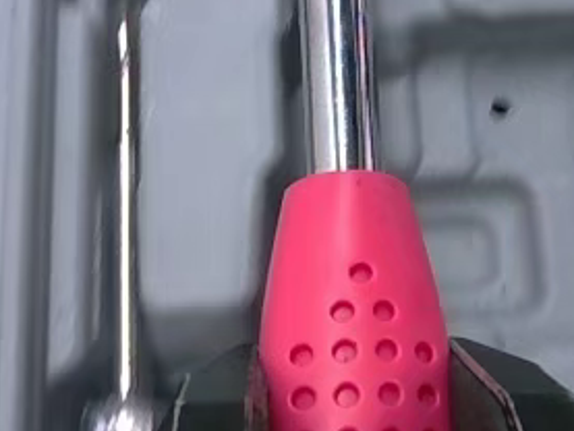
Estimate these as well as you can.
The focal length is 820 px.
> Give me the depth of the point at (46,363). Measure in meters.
roughly 0.105 m
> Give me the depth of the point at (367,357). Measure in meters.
roughly 0.087 m
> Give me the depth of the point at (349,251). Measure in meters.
roughly 0.094 m
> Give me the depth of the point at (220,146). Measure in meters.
roughly 0.111 m
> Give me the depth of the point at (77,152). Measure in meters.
roughly 0.114 m
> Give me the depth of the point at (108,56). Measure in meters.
roughly 0.121 m
